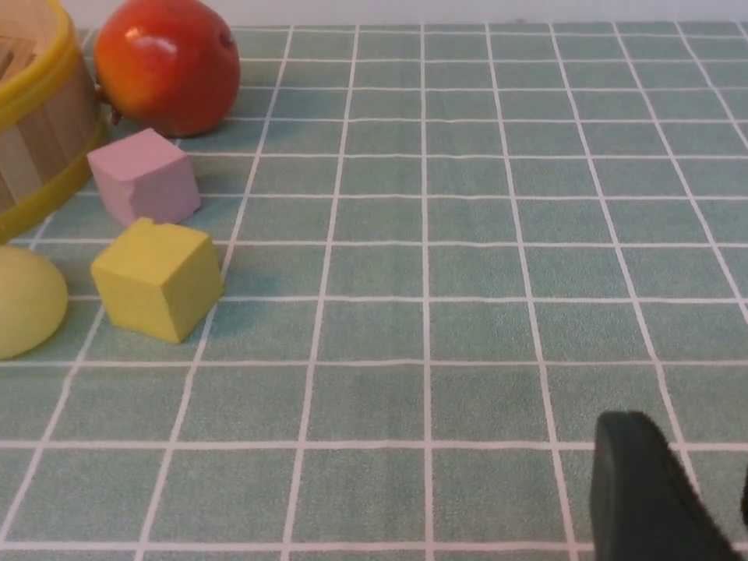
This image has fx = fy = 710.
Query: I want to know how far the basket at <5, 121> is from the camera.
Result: 33.2 cm.
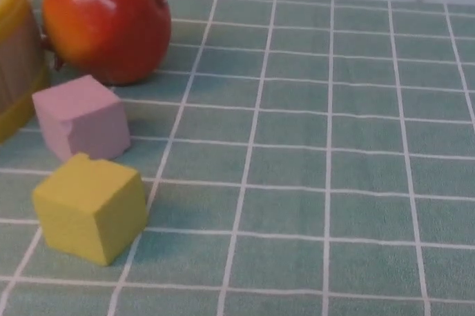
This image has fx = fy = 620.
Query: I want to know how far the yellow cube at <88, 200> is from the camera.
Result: 28.9 cm.
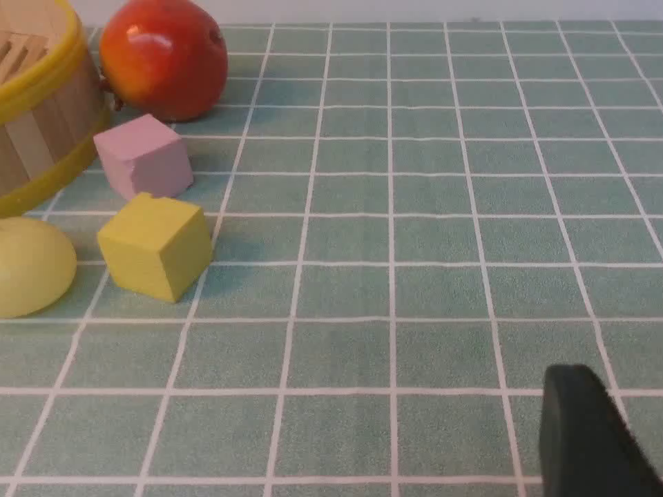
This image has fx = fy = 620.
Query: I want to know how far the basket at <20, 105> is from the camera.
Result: 33.3 cm.
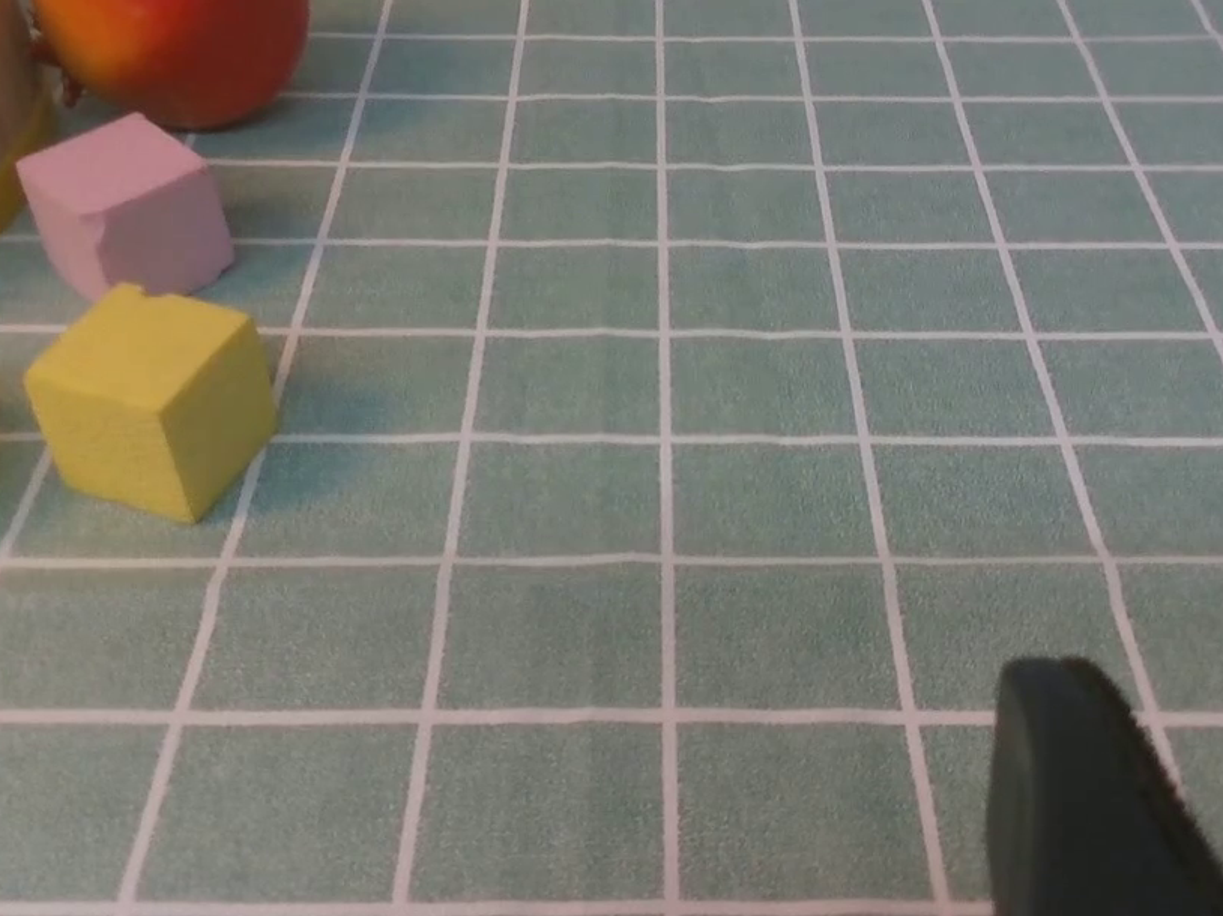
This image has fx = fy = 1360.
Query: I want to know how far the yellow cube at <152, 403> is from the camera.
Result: 28.8 cm.
